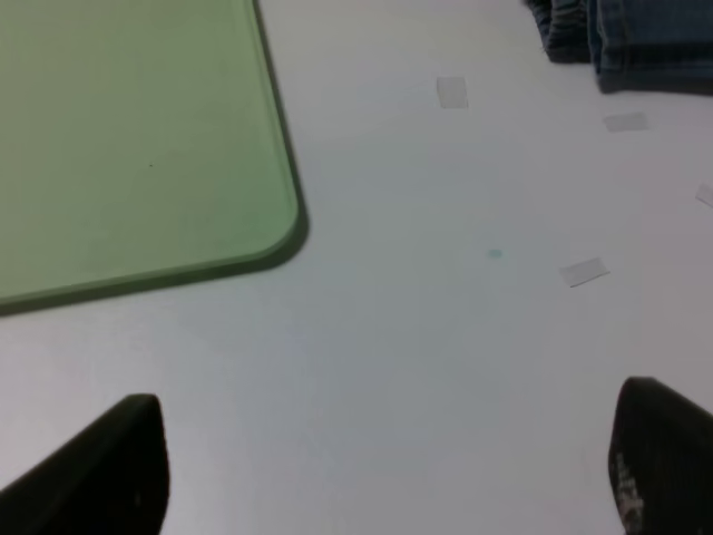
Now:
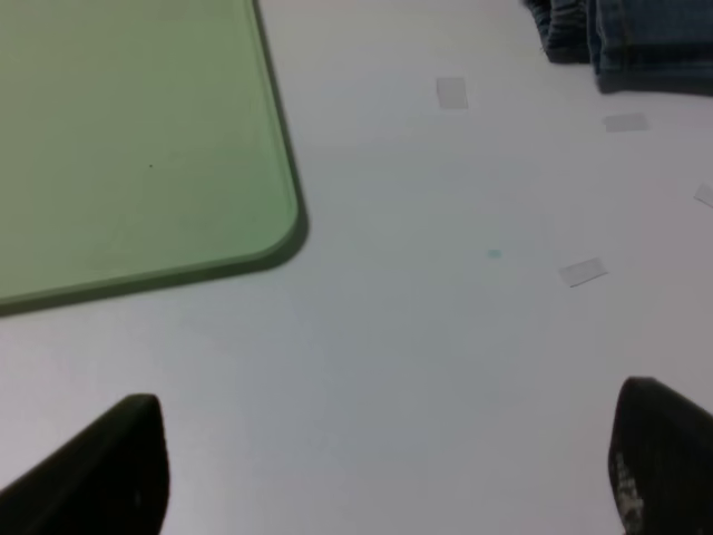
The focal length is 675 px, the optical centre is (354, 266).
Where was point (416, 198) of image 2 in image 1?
[416, 198]
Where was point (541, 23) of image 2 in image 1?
[542, 23]
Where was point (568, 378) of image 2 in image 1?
[569, 378]
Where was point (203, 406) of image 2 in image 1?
[203, 406]
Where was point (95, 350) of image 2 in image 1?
[94, 350]
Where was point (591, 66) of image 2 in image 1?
[591, 65]
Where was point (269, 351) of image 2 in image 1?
[269, 351]
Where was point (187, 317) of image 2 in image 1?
[187, 316]
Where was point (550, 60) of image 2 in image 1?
[551, 60]
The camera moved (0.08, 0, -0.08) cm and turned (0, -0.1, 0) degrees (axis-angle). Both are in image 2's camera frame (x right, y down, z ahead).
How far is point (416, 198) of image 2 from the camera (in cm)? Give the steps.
Same point in image 1: (416, 198)
Lens distortion: small
With the camera's turn undone = (416, 198) rotated by (0, 0.1, 0) degrees = (417, 198)
Disparity in x = 417 − 416 = 1 px, too small to triangulate
Depth ≈ 40.9 cm
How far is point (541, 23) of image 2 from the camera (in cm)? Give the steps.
Same point in image 1: (542, 23)
Lens distortion: small
With the camera's turn undone = (542, 23) rotated by (0, 0.1, 0) degrees = (543, 23)
Disparity in x = 543 − 541 = 2 px, too small to triangulate
Depth ≈ 48.2 cm
